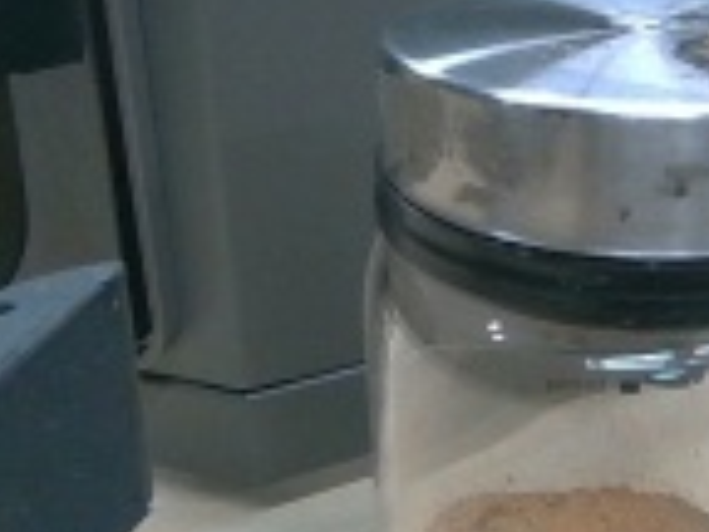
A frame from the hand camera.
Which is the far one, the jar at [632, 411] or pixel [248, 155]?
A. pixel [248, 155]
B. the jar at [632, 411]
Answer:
A
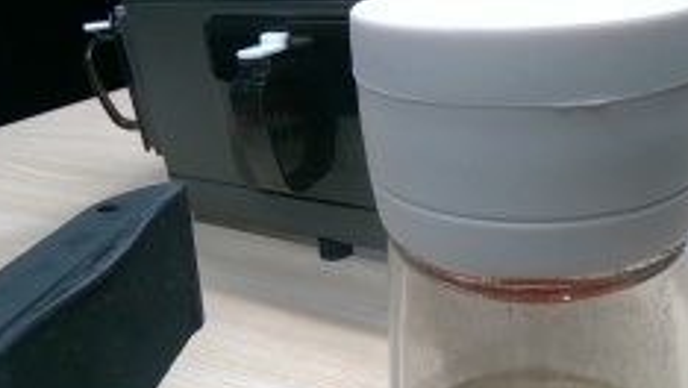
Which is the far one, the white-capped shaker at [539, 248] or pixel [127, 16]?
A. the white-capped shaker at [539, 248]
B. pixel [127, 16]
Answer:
B
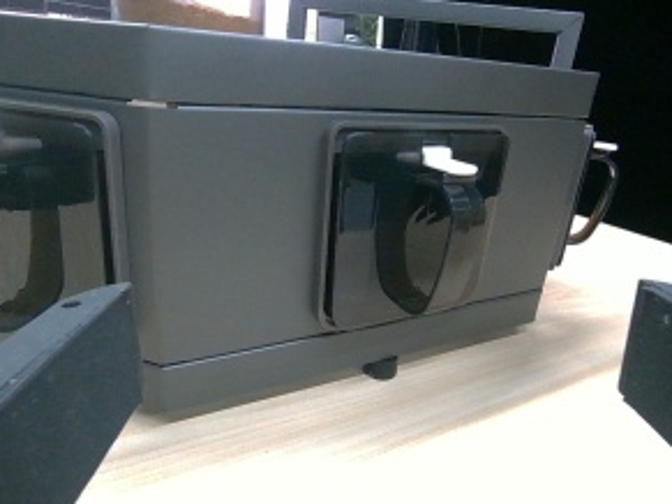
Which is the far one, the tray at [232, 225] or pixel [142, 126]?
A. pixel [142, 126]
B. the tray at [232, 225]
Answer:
B
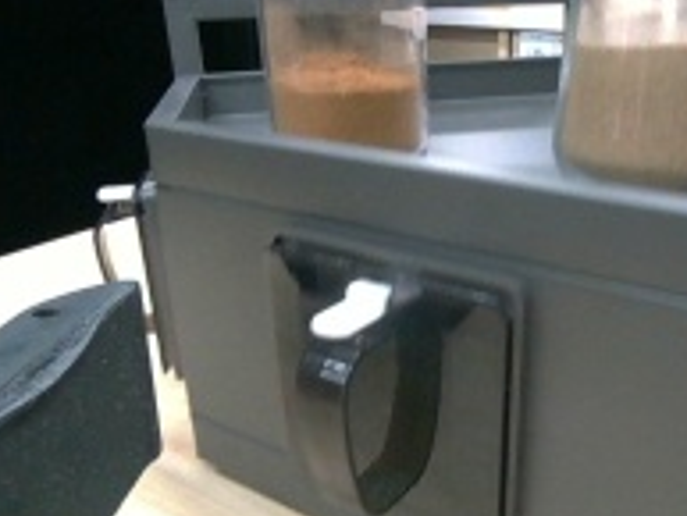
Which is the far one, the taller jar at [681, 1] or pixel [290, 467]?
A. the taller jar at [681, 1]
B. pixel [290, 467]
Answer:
B
